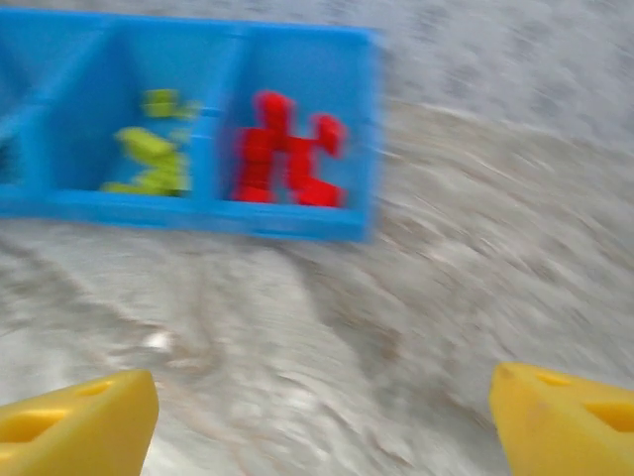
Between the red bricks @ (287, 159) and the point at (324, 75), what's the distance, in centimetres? 11.6
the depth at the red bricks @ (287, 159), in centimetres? 44.0
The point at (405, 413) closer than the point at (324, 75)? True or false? True
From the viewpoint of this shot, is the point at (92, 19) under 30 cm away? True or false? False
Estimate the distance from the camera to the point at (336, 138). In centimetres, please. 44.6
